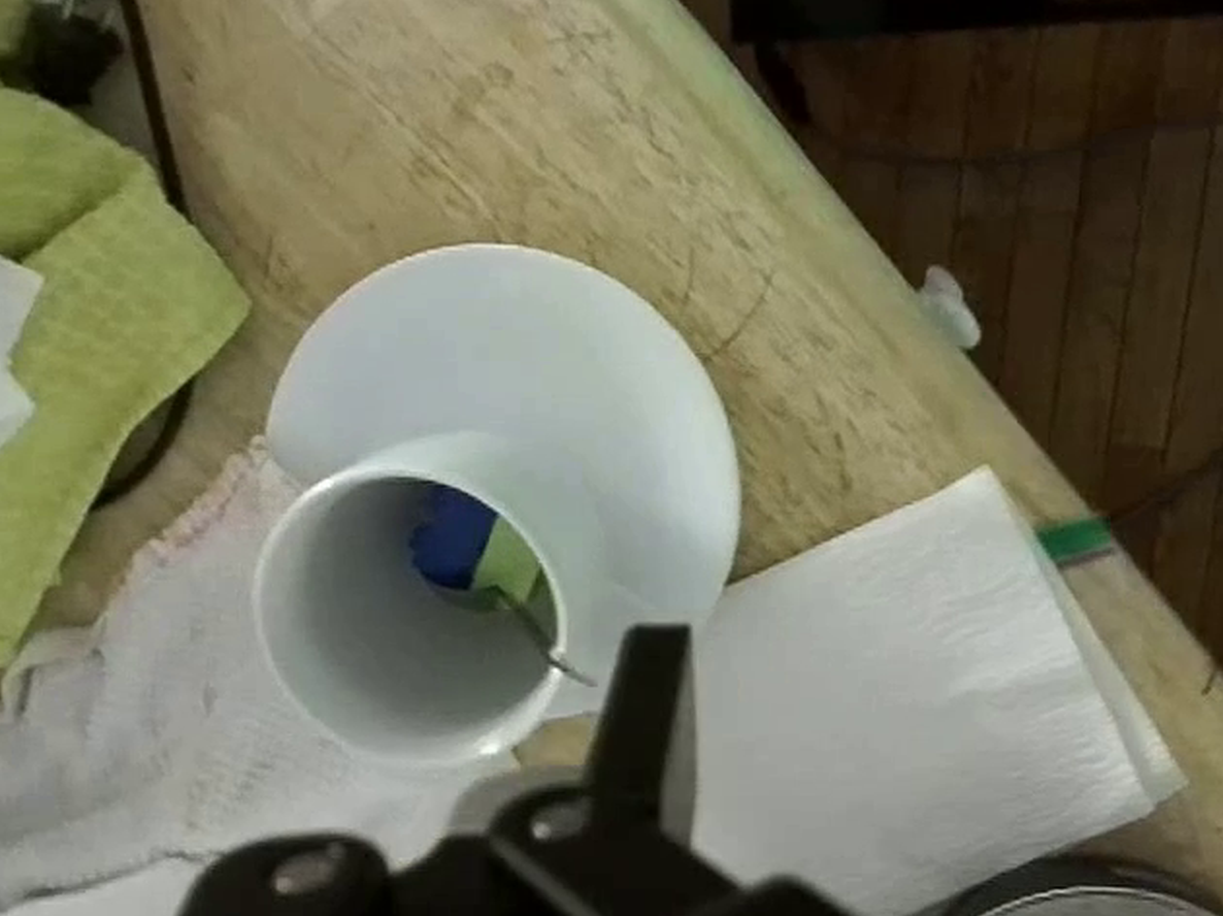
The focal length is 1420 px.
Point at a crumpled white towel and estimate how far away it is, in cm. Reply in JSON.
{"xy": [123, 790], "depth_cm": 52.5}
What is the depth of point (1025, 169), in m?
1.433
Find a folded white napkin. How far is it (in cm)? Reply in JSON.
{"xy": [897, 697], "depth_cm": 52.3}
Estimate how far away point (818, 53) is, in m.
1.414
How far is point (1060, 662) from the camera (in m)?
0.513
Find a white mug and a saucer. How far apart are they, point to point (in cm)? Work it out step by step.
White mug: at (404, 616), depth ≈ 47.5 cm
Saucer: at (507, 325), depth ≈ 49.2 cm
Difference across the image ≈ 10.4 cm
Depth difference = 49.2 - 47.5 = 1.7 cm
Distance = √(difference across the image² + depth difference²) = √(10.4² + 1.7²) = 10.5 cm
